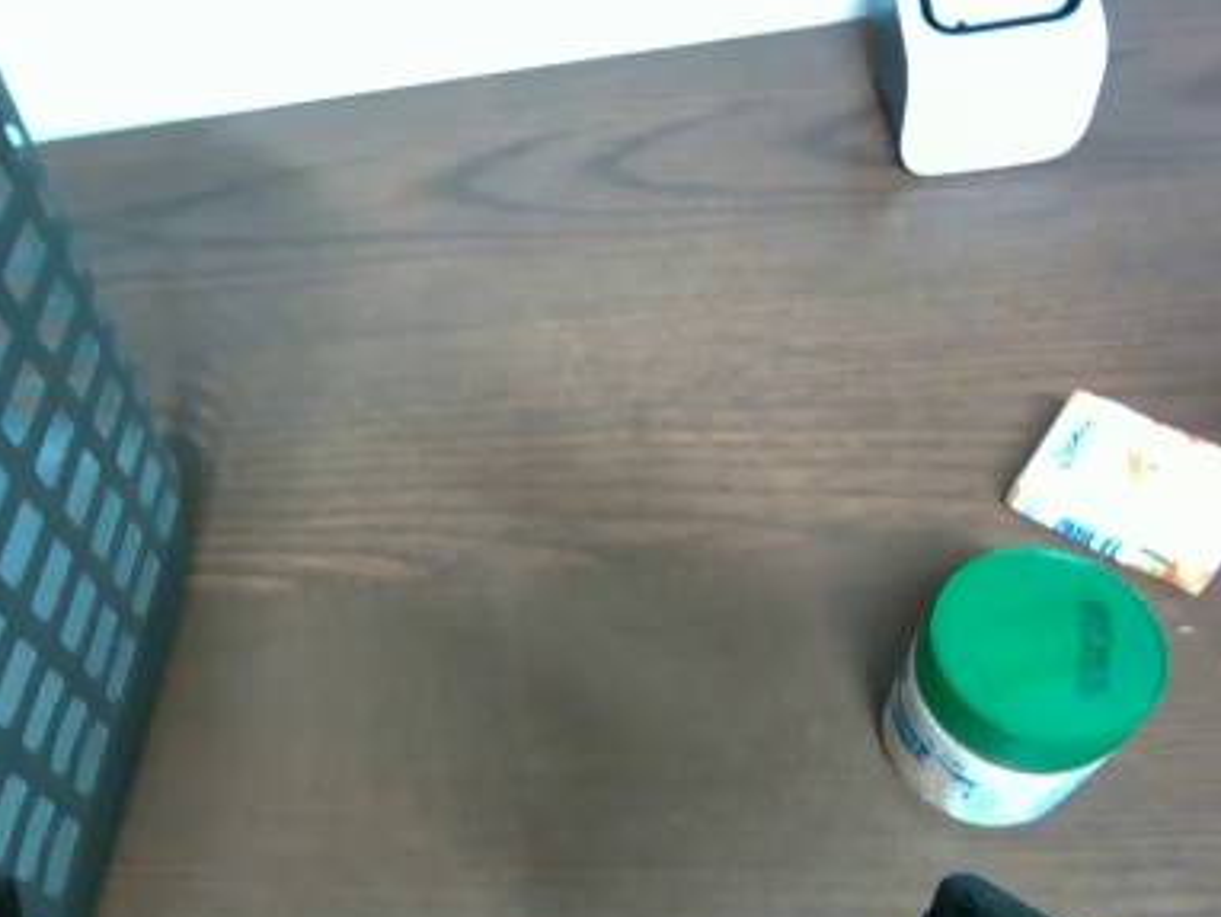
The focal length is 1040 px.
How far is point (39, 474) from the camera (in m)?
0.326
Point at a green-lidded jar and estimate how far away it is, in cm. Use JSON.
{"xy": [1027, 688], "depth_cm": 30.3}
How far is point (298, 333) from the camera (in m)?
0.537
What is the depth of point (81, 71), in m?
0.630
